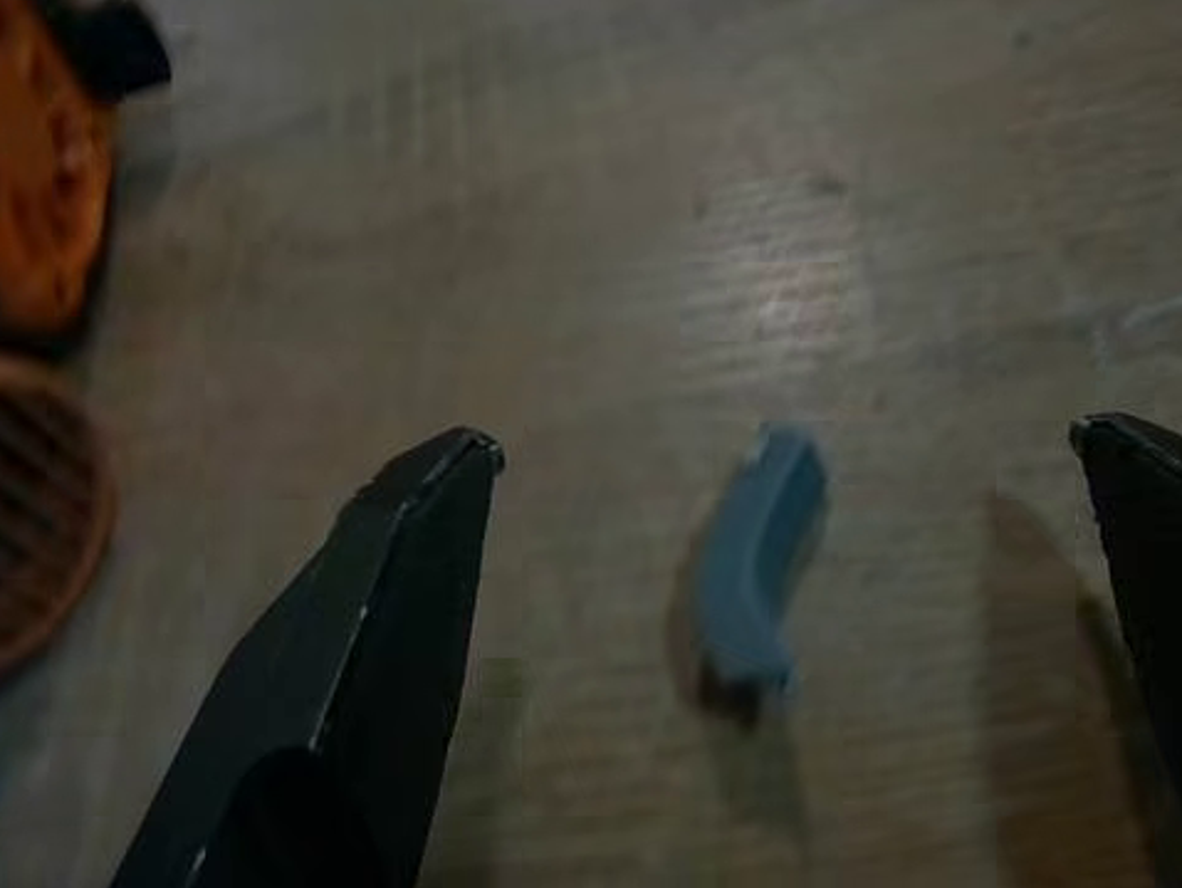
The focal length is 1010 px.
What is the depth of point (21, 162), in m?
0.16
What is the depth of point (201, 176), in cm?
20.4
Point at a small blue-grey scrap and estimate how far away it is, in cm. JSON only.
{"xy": [770, 510], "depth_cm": 13.0}
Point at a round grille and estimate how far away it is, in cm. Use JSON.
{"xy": [1, 498], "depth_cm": 12.8}
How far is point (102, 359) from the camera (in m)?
0.17
